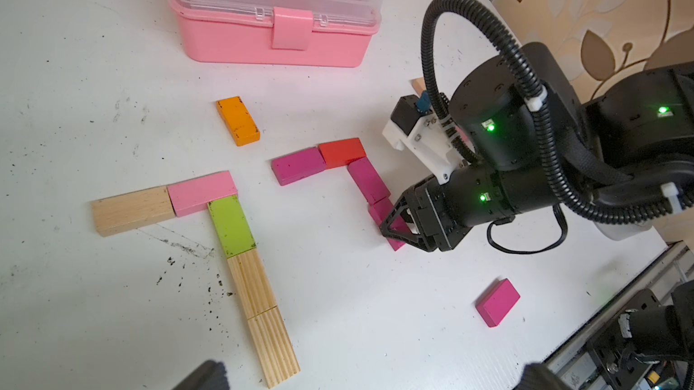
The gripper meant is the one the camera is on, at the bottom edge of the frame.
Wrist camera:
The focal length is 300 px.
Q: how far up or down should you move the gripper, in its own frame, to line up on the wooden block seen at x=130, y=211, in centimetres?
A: 4.4 centimetres down
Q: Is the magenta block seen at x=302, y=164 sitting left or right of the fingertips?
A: Left
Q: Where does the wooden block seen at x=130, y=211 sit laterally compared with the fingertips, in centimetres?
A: 22.9 centimetres to the left
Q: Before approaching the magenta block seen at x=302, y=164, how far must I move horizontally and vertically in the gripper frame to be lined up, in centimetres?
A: 8.8 centimetres to the left, 3.6 centimetres down
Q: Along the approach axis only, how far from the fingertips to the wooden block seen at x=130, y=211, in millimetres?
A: Around 188 millimetres
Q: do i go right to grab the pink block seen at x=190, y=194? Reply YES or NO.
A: NO
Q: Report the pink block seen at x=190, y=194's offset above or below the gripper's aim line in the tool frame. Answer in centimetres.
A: 4.1 centimetres down
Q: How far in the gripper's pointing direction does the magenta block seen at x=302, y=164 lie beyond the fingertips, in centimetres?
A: Around 28.7 centimetres
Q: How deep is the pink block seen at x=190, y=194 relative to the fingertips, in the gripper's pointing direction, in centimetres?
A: Around 21.6 centimetres
